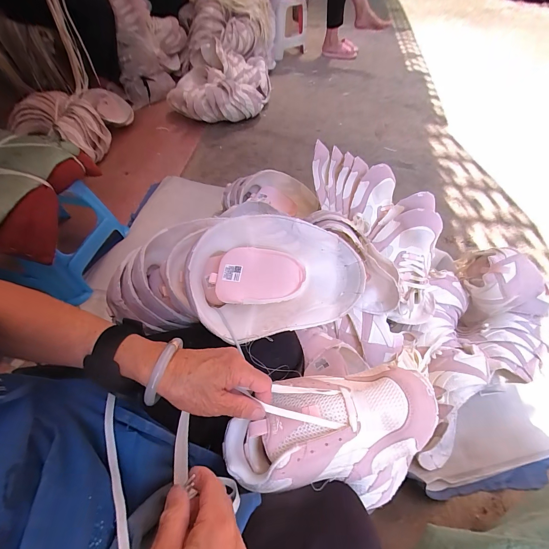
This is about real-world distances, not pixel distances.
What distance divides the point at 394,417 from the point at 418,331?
16.40 inches

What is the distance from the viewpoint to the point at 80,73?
1.433 m

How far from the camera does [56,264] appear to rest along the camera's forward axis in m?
0.741

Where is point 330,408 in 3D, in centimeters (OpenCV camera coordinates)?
(6.4, 15.1, 32.4)

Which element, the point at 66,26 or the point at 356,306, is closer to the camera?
the point at 356,306

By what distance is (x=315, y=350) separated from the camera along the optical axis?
466mm

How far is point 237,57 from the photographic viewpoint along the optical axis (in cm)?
157.8

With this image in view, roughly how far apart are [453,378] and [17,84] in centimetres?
238.0

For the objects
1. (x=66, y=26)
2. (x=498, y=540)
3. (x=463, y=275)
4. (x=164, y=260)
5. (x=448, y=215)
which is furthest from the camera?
(x=66, y=26)

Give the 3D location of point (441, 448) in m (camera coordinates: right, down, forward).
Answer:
(0.374, 0.390, 0.645)

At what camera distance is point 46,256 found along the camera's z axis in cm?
63.0

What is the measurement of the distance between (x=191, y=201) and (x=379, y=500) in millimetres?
1115

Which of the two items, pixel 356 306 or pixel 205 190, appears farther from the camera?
pixel 205 190

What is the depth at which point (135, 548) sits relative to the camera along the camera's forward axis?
0.254m

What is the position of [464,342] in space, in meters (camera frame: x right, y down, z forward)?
(0.459, 0.164, 0.694)

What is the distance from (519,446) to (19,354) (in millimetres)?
960

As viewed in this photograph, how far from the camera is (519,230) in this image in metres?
1.068

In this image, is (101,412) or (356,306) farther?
(356,306)

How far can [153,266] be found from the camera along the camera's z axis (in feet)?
1.595

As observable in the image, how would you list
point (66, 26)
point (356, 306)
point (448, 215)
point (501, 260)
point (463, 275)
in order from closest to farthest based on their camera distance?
point (356, 306) → point (501, 260) → point (463, 275) → point (448, 215) → point (66, 26)

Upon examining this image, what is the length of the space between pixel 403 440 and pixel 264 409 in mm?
153

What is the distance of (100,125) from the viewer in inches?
50.86

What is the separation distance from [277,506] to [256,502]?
0.85 inches
